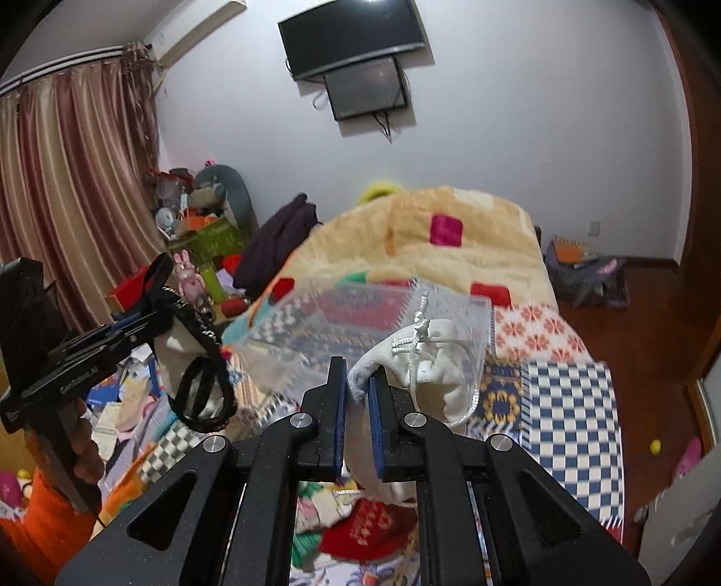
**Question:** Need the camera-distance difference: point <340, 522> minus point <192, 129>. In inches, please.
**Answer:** -55.0

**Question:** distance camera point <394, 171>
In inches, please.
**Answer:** 55.6

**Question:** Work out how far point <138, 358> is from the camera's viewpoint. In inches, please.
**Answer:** 30.0

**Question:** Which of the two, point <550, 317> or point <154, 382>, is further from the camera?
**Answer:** point <154, 382>

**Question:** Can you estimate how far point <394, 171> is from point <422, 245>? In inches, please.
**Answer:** 36.5

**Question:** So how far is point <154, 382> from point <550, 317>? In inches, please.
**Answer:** 40.8

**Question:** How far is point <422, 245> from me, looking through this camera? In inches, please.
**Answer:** 26.7

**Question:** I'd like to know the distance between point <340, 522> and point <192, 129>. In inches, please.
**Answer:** 91.9

